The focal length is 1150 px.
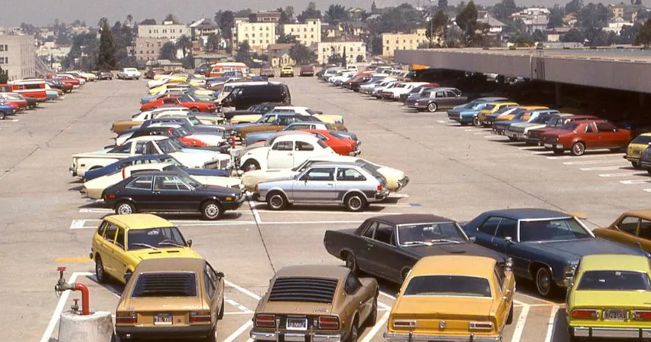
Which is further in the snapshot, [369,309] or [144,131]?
[144,131]

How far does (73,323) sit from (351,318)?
162 inches

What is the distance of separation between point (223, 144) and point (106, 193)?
13.6 metres

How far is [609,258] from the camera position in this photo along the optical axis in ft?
58.3

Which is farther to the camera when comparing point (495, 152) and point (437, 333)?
point (495, 152)

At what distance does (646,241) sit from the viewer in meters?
22.0

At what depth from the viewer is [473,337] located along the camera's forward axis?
50.7 feet

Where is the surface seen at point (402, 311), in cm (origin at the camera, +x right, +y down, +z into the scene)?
(105, 192, 1575)

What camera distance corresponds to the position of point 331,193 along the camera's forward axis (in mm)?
30937

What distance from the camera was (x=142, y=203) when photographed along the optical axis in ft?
96.4

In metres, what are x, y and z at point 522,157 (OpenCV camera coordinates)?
(7.69, -0.54, 45.24)

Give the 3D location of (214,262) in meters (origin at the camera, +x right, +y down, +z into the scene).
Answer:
(-2.32, 1.92, 24.04)

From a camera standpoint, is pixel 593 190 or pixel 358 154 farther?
pixel 358 154

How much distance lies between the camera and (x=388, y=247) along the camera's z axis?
20535mm

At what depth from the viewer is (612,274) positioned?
677 inches

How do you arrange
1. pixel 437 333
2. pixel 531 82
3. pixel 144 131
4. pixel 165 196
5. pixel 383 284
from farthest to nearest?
pixel 531 82
pixel 144 131
pixel 165 196
pixel 383 284
pixel 437 333

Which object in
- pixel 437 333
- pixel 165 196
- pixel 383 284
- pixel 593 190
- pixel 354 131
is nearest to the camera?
pixel 437 333

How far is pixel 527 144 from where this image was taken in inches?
1987

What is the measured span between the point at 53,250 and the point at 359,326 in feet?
34.9

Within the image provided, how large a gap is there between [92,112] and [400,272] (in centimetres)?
5616

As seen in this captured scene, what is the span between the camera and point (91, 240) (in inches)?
1064

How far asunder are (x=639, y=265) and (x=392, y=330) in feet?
13.9

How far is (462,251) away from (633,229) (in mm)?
4517
